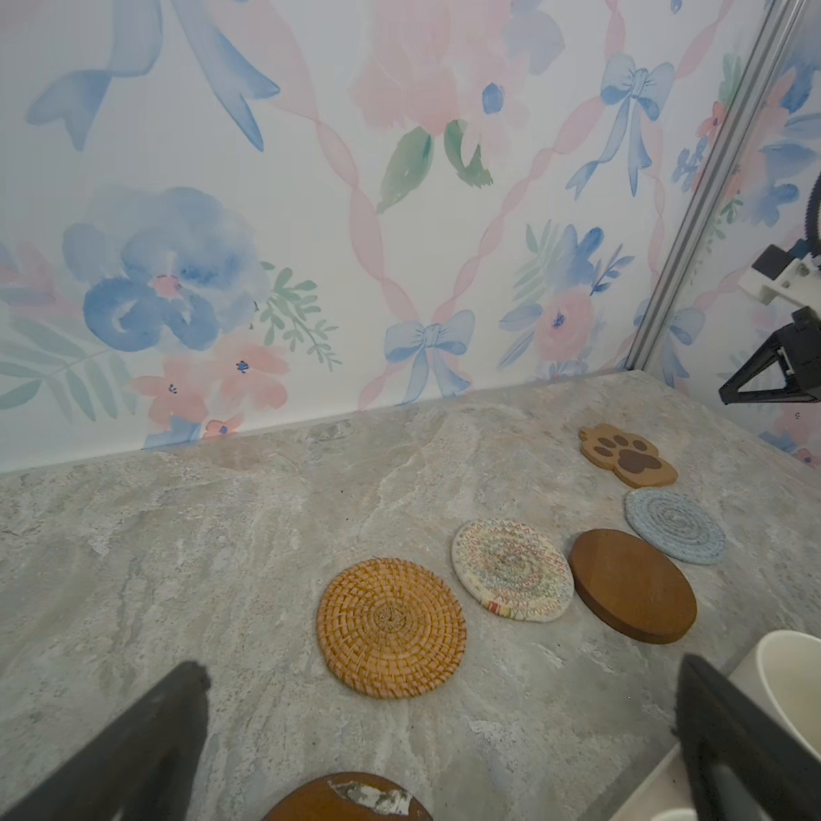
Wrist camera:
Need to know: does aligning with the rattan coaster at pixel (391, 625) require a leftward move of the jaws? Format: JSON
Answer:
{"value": true}
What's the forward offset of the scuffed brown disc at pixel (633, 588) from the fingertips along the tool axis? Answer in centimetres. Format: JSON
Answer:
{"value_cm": 22.9}
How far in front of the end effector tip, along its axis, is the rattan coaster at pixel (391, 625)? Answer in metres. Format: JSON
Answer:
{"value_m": 0.170}
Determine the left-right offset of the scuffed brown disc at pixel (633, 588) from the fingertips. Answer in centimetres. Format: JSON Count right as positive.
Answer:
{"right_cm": 17.5}
